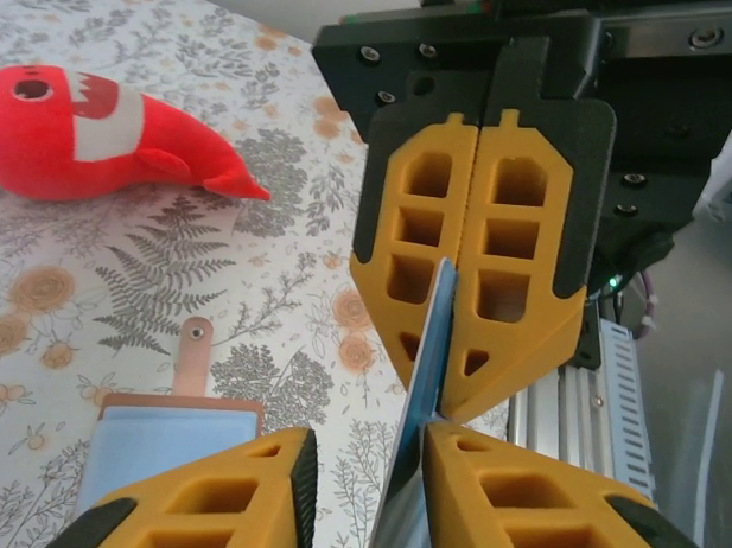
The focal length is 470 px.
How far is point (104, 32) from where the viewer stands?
528mm

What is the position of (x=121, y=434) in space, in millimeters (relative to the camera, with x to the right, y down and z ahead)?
(-151, 99, 284)

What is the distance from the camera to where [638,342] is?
0.48m

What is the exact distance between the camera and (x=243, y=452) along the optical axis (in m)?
0.08

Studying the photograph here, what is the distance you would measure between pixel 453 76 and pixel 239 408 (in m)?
0.28

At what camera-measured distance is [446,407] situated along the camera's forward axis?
99 mm

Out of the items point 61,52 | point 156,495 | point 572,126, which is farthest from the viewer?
point 61,52

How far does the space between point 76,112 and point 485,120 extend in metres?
0.33

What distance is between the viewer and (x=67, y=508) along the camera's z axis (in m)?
0.27

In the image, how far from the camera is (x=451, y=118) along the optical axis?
0.345 ft

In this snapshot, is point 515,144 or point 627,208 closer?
point 515,144

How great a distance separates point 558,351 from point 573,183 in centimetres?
3.6

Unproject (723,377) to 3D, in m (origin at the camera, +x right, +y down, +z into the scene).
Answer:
(0.368, 0.107, 0.482)

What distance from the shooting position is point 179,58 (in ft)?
1.76

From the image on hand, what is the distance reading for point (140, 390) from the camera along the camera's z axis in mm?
316

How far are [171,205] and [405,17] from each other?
1.140 ft

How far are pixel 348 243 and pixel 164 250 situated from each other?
162mm

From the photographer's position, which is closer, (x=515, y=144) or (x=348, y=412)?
(x=515, y=144)

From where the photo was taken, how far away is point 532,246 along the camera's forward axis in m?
0.10

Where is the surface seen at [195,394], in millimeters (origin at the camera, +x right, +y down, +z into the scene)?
(-119, 84, 323)

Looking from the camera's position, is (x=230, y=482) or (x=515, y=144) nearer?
(x=230, y=482)

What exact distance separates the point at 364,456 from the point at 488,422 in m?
0.11

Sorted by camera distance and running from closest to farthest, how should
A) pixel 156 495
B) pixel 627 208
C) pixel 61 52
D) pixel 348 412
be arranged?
pixel 156 495 < pixel 627 208 < pixel 348 412 < pixel 61 52
